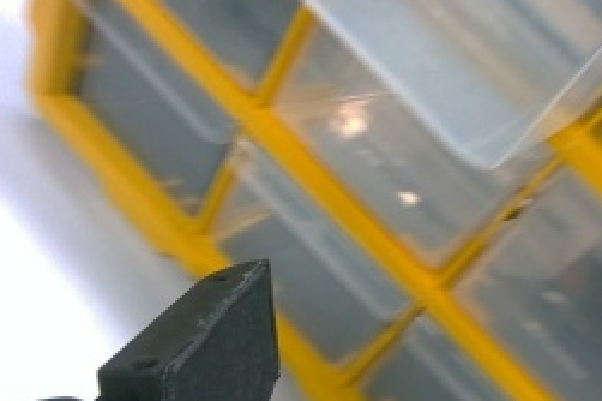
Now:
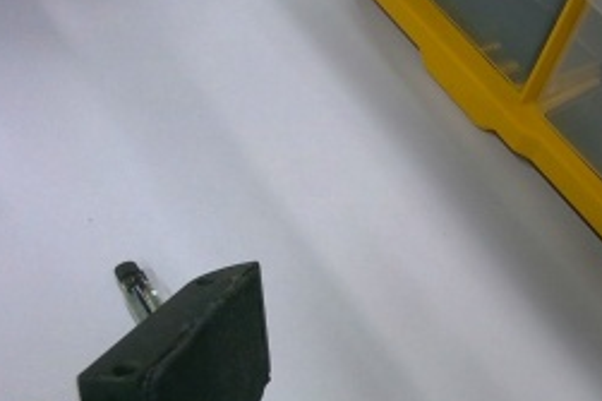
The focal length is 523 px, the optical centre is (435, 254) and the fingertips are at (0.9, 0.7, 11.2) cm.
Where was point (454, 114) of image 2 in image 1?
[134, 239]
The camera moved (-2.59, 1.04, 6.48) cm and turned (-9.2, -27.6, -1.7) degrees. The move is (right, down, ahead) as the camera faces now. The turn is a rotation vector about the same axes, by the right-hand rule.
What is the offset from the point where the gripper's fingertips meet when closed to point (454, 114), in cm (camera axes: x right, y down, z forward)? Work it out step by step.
Match in image 1: (134, 239)
Lens distortion: small
Corrected for the turn = (134, 239) rotated by (9.2, 27.6, 1.7) degrees = (413, 156)
Disparity in y = 156 - 114 = 42 px
Pixels from centre = 156 - 254 = -98 px
Depth = (focal length * move down - pixels from centre * move ahead) / disparity = (523 * 1.04 - (-98) * 6.48) / 42 = (543.92 - (-635.04)) / 42 = 1178.96 / 42 = 28.1 cm
Right of the camera = (x - centre x) * depth / focal length = (454 - 435) * 28.1 / 523 = 1.0 cm
Down from the camera = (y - centre y) * depth / focal length = (114 - 254) * 28.1 / 523 = -7.5 cm
Offset = (right, down, depth) - fingertips = (1.0, -7.5, 28.1) - (0.9, 0.7, 11.2) = (0.1, -8.2, 16.9) cm
Between the fingers? no
